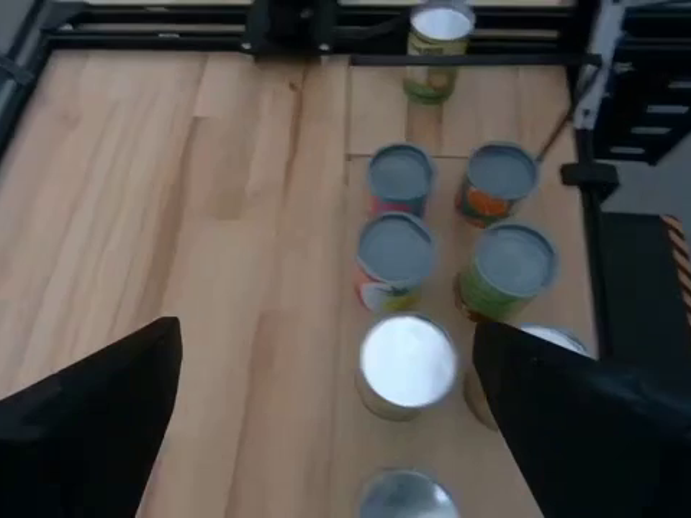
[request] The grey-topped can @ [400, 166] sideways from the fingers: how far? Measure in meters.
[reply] 0.091 m to the right.
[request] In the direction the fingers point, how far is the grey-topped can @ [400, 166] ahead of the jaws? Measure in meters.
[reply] Approximately 0.354 m.
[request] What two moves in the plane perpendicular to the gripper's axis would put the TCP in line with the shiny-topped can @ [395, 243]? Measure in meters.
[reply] 0.073 m to the right; 0.061 m down.
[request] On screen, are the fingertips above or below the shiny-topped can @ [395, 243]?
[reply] Below.
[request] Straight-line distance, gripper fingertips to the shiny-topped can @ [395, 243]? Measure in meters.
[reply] Approximately 0.288 m.
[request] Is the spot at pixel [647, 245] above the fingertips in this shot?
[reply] Yes.
